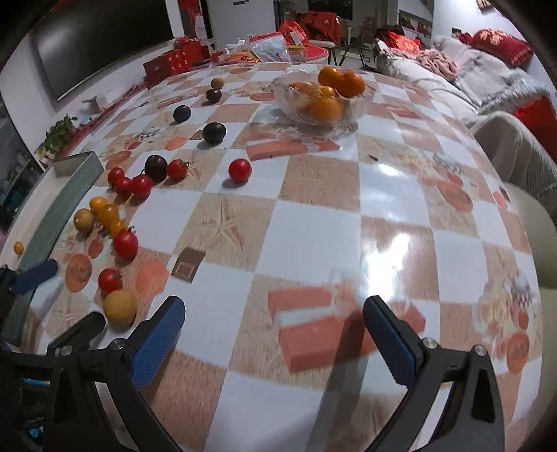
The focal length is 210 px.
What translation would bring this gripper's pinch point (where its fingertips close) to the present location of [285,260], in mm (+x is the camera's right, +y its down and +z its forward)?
(7, -22, 7)

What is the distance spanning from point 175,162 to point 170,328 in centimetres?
14.9

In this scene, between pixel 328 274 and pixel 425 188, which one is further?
pixel 425 188

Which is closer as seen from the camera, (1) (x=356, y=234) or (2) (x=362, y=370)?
(2) (x=362, y=370)

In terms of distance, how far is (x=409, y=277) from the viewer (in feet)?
0.40

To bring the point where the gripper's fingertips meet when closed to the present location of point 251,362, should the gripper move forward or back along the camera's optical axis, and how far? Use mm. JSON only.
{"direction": "back", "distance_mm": 25}

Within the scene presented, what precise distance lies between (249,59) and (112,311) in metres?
1.05

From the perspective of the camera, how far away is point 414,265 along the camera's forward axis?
12.6cm

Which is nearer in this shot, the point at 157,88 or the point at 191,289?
the point at 191,289

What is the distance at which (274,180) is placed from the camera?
175mm

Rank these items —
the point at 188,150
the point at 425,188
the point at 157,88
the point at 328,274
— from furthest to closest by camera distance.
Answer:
1. the point at 157,88
2. the point at 188,150
3. the point at 425,188
4. the point at 328,274

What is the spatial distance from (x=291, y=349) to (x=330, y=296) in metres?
0.04

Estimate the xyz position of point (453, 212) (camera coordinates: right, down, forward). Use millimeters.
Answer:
(169, -24, 147)

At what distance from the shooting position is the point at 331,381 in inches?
3.73

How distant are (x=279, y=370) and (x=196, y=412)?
58 mm

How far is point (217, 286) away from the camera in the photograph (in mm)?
130

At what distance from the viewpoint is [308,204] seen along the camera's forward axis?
159 millimetres

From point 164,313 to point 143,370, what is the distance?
3.3 centimetres

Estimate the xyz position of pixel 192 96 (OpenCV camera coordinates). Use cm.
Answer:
(-15.5, -27.2, 32.4)

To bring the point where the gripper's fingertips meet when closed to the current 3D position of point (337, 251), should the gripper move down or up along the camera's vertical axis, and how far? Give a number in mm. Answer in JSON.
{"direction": "up", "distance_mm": 27}

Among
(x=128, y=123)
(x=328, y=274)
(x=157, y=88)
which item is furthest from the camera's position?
(x=157, y=88)

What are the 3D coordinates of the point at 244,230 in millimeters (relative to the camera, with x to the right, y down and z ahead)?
(-20, -5, 151)

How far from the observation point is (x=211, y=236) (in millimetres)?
150

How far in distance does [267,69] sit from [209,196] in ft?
1.30

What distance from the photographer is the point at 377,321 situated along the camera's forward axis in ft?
0.30

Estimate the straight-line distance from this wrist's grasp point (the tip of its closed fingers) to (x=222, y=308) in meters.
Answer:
0.03

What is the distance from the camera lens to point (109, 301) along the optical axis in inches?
4.11
